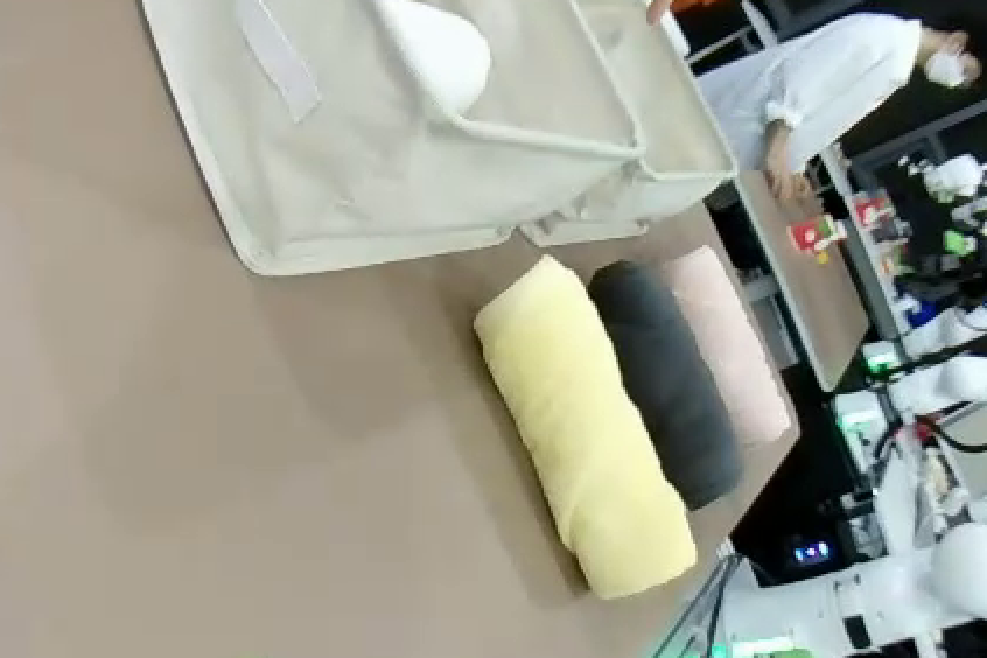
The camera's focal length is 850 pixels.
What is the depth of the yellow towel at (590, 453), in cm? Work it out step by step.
True size ≈ 20.8 cm
Edges: (515, 286), (650, 586)
Size in pixels = √((650 - 515)² + (586 - 286)²) = 329 px
Distance = focal length × true size / size in pixels = 850 × 20.8 / 329 = 53.7 cm
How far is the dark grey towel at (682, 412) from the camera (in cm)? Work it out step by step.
True size ≈ 20.5 cm
Edges: (616, 265), (719, 495)
Size in pixels = √((719 - 616)² + (495 - 265)²) = 252 px
Distance = focal length × true size / size in pixels = 850 × 20.5 / 252 = 69.1 cm
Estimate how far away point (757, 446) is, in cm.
97.0
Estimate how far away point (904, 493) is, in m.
2.262
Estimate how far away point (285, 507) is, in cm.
38.6
